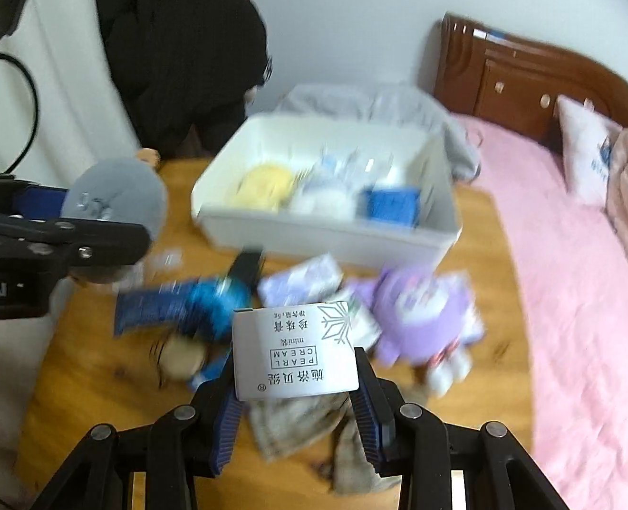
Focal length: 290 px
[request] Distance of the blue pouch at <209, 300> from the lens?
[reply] Maybe 28.9 cm.
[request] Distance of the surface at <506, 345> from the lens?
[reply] Maybe 28.7 cm.
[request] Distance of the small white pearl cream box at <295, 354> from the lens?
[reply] Maybe 8.7 cm.
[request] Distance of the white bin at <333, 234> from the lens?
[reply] Maybe 30.9 cm.
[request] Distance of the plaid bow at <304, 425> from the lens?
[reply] Maybe 23.1 cm.
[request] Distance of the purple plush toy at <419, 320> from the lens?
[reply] Maybe 24.8 cm.
